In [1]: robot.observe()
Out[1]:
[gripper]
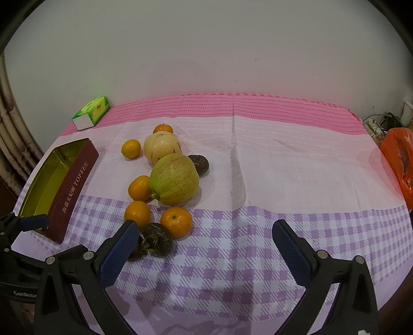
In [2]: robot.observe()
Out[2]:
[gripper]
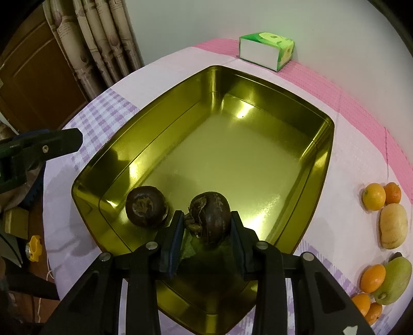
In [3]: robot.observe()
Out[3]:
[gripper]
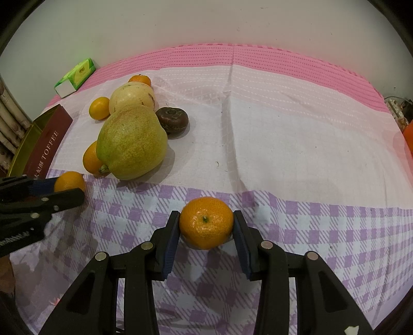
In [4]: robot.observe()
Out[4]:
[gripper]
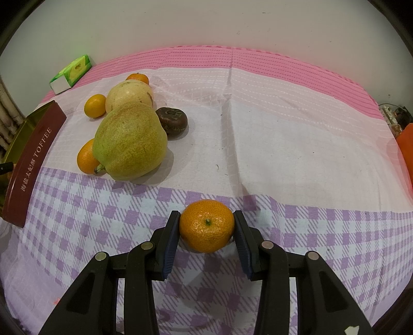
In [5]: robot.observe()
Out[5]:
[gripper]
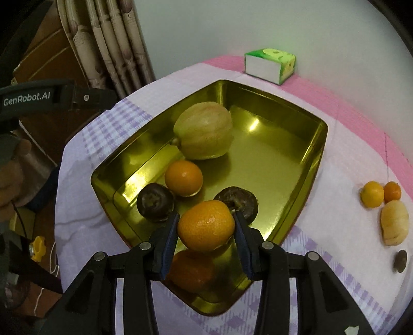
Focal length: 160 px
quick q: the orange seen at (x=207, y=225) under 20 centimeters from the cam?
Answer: Yes.
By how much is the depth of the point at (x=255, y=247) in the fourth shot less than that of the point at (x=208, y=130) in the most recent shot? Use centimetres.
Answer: 6.7 centimeters.
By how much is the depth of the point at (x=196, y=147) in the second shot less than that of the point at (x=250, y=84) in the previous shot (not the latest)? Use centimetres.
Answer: 3.5 centimeters.
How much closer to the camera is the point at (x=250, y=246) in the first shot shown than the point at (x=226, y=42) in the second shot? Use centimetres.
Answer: 18.7 centimeters.
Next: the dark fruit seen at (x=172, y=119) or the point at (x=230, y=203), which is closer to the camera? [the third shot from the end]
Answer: The point at (x=230, y=203).
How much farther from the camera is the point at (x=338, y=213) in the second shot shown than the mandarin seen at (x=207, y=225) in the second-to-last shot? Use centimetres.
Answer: 3.3 centimeters.
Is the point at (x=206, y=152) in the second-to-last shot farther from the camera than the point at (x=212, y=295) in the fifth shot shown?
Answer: Yes.
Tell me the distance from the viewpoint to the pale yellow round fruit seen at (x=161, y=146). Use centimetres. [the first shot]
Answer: 23.9 centimeters.
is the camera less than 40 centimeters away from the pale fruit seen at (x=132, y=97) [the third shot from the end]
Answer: Yes.
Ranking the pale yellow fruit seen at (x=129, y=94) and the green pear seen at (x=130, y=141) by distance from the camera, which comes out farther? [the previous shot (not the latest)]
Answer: The pale yellow fruit.
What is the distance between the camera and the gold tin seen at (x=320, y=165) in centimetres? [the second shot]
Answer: 12.1 centimeters.
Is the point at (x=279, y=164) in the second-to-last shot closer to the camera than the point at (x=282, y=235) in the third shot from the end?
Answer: No.
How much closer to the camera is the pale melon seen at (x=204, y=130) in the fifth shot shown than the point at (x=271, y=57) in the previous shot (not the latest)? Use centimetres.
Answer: 13.2 centimeters.
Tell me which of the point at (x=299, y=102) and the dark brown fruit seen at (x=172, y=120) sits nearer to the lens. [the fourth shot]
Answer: The dark brown fruit seen at (x=172, y=120).
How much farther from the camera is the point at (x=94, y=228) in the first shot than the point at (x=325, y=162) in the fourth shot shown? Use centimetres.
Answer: 4.6 centimeters.
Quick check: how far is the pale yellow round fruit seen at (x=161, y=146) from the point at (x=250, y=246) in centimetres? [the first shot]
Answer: 18.8 centimeters.
